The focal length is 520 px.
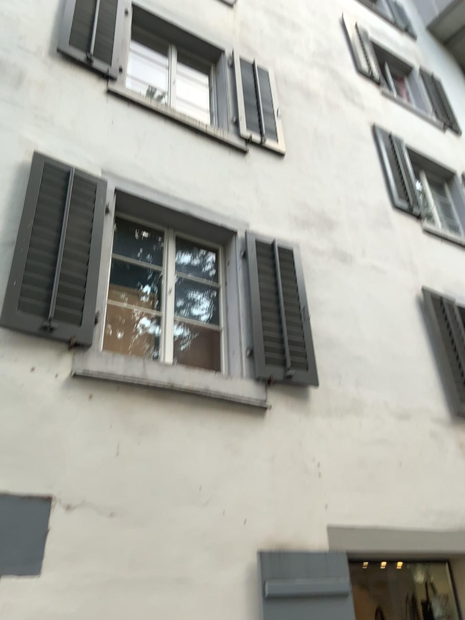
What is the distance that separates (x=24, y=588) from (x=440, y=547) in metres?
3.00

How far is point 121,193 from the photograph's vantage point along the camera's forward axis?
4027 millimetres

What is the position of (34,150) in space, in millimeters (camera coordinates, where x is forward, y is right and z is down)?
(3693, -1423, -1129)

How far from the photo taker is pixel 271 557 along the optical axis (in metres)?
3.12

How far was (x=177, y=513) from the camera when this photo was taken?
304cm

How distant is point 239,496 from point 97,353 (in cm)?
128

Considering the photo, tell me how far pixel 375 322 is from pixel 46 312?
3.05 m

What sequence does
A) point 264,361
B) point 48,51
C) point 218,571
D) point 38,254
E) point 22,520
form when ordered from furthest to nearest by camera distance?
point 48,51, point 264,361, point 38,254, point 218,571, point 22,520

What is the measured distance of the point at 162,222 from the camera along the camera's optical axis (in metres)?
4.24

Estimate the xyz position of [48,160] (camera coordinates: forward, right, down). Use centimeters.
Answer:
(369, -132, -106)

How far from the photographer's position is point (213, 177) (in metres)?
4.67

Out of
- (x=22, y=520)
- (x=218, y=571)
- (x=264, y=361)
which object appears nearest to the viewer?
(x=22, y=520)

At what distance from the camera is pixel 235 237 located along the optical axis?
4.42 metres

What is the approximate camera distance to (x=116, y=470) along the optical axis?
9.77 ft

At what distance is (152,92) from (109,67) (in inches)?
17.0

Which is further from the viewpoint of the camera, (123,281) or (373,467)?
(123,281)

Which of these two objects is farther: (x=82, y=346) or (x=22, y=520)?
(x=82, y=346)

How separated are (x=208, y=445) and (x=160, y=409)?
40cm

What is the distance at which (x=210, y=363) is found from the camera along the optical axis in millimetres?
4066

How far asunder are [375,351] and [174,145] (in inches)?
102

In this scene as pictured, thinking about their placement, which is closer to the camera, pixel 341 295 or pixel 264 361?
pixel 264 361

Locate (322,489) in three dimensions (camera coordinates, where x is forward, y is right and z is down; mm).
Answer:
(3641, 623, 1272)

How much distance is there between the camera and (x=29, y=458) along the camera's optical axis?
2766 millimetres
